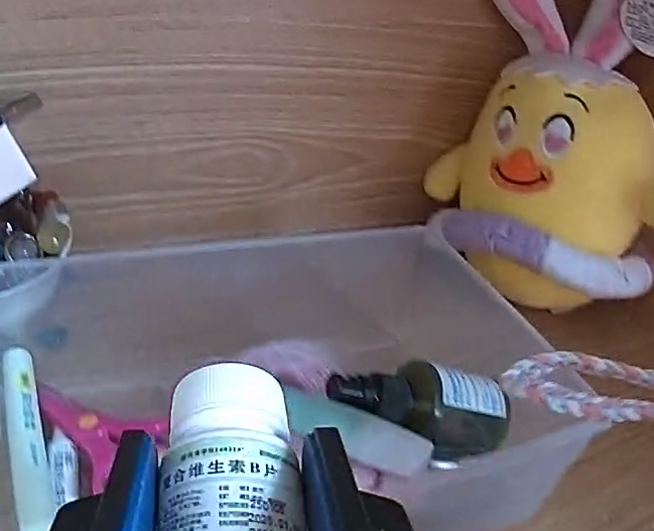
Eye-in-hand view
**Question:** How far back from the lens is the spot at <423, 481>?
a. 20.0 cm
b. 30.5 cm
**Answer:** a.

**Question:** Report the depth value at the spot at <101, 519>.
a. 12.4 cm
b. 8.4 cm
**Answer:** b.

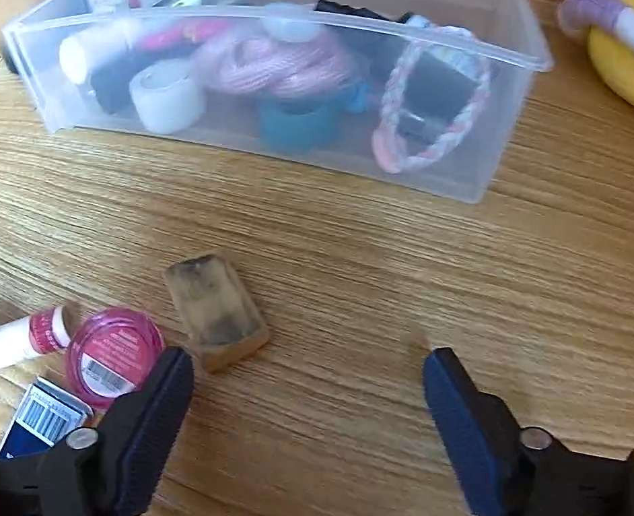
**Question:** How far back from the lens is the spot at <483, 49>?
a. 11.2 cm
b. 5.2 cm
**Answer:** a.

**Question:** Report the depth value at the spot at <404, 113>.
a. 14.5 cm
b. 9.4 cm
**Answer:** a.

